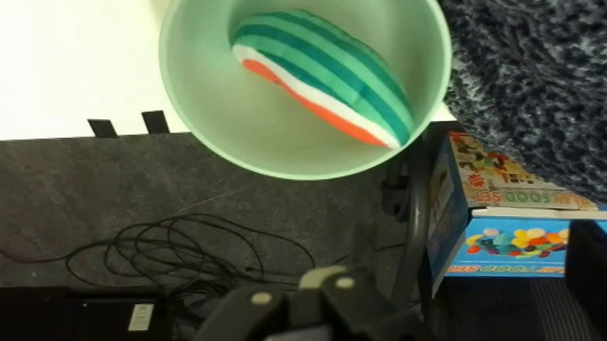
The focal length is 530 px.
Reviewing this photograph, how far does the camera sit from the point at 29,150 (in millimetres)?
1468

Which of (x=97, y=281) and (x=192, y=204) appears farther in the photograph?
(x=97, y=281)

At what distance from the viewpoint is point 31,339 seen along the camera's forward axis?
5.642 ft

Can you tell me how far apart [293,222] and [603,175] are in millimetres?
1364

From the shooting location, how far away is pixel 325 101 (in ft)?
1.006

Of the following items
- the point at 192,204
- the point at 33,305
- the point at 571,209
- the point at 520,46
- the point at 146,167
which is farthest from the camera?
the point at 33,305

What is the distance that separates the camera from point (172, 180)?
5.091ft

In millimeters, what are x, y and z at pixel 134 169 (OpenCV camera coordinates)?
(-453, -1, 1523)

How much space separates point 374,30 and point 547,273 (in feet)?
2.386

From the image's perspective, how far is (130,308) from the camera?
5.977ft

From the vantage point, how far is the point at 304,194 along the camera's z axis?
1.602m

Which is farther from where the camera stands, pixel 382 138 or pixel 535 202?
pixel 535 202

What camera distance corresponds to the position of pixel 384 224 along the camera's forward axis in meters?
1.706

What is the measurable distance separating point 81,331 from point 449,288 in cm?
126.6

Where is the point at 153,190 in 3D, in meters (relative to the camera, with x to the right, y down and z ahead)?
(-0.421, 0.057, 1.578)

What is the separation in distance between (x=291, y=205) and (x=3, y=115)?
1.212m

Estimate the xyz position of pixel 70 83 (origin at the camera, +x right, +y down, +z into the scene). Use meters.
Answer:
(-0.171, -0.065, 0.423)

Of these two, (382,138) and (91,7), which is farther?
(91,7)

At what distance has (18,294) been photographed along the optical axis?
182.9cm

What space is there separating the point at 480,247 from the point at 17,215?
4.475ft

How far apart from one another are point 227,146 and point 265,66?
62 millimetres

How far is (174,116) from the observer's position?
0.442 metres

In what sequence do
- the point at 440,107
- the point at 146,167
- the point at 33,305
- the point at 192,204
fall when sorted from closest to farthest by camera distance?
1. the point at 440,107
2. the point at 146,167
3. the point at 192,204
4. the point at 33,305
